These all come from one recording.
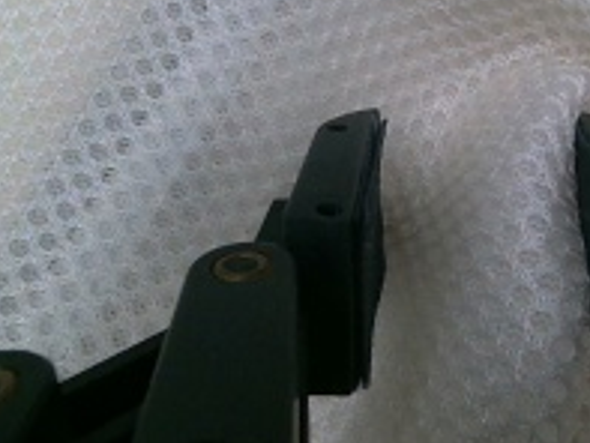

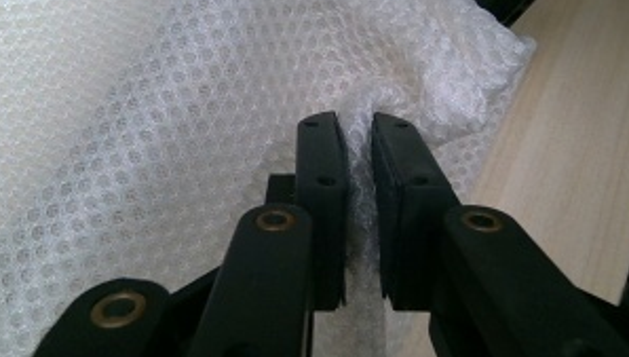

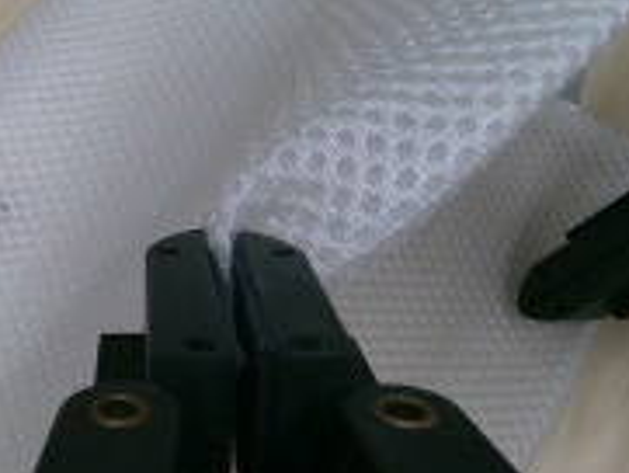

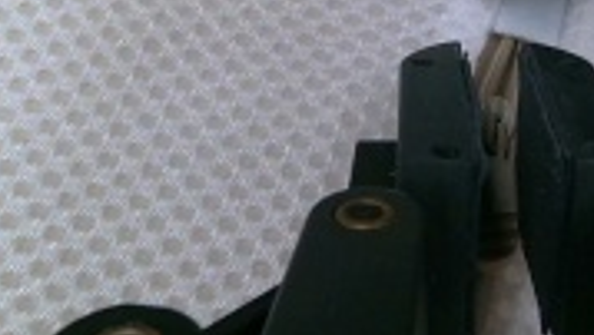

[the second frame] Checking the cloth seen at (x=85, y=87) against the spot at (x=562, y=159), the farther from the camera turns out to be the spot at (x=562, y=159).
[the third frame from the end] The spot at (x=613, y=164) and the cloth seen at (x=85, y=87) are six inches apart.
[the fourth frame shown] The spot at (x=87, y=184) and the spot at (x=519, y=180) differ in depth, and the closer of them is the spot at (x=519, y=180).
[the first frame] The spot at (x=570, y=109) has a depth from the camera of four inches.
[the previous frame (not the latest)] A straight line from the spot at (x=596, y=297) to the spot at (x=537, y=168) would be two inches long.
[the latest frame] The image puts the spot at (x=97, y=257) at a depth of five inches.
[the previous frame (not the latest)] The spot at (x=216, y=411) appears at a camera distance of three inches.
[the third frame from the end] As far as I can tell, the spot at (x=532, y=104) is six inches from the camera.
